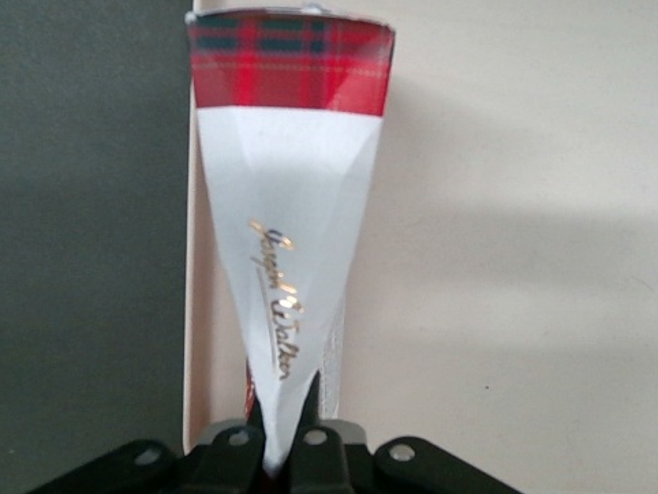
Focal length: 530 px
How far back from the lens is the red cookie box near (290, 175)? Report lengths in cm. approx. 11.6 centimeters
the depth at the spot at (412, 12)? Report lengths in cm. approx. 20.8 centimeters
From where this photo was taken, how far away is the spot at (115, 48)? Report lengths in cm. approx. 21.0 centimeters
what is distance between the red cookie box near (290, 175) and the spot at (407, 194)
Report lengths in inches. approx. 4.5 inches
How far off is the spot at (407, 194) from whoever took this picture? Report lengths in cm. approx. 22.3 centimeters
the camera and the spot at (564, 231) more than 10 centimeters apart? yep
